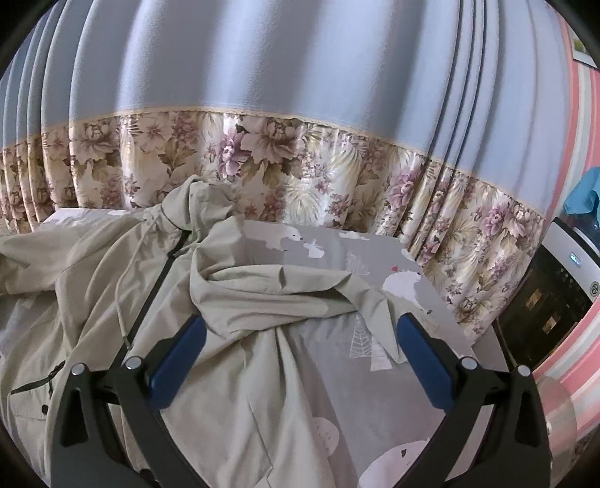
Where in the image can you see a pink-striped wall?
[585,124]

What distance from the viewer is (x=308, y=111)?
18.57 inches

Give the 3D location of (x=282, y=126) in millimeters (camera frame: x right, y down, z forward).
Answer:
(-42, -286, 499)

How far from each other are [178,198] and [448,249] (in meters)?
0.817

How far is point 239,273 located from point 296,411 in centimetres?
16.7

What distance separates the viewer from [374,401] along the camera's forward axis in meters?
0.221

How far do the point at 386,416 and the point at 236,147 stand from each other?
0.546 meters

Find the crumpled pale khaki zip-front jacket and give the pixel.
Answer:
(232, 300)

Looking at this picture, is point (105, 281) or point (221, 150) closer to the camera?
point (105, 281)

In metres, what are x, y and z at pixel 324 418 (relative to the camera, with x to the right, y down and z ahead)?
(0.026, 0.186, 0.199)

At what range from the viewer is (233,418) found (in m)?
0.172

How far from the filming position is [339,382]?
9.46 inches

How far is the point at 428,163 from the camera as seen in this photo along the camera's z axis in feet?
1.653

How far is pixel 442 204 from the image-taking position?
23.30 inches

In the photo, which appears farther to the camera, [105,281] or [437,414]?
[105,281]

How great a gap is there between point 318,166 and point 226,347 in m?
0.444

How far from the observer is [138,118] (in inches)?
13.87

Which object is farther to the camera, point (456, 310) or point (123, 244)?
point (456, 310)

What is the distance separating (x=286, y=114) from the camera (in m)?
0.477

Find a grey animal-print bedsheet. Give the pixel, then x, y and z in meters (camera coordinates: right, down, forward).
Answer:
(337,394), at (0.043, 0.171, 0.226)
